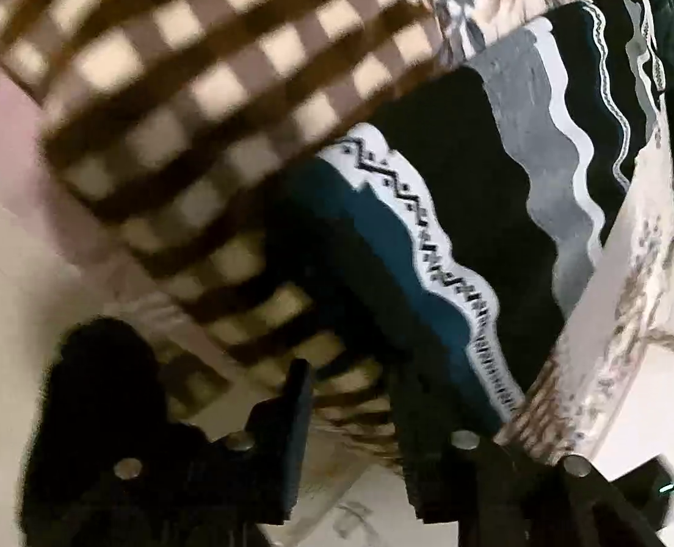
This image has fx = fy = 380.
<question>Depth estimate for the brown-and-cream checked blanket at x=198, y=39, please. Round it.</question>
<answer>9 cm</answer>
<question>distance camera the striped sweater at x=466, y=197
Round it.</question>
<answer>16 cm</answer>
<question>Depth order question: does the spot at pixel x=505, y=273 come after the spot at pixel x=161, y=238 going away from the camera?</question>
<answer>yes</answer>
